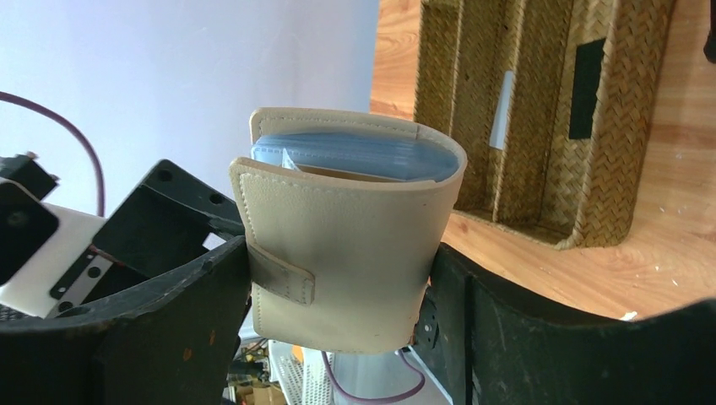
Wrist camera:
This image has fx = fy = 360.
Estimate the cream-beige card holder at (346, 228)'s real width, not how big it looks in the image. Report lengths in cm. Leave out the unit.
6.8
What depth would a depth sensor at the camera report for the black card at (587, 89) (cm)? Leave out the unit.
31.9
